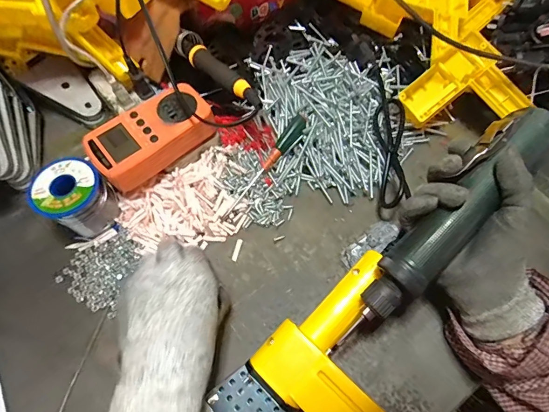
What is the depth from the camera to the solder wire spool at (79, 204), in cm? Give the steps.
Opposite edges: (37, 172), (118, 216)
Real size across the view ~ 9.5 cm
Apparent size = sqrt((118 - 37)**2 + (216 - 172)**2) = 92 px
Focal length ~ 360 px
Depth = focal length * real size / apparent size = 360 * 9.5 / 92 = 37.2 cm
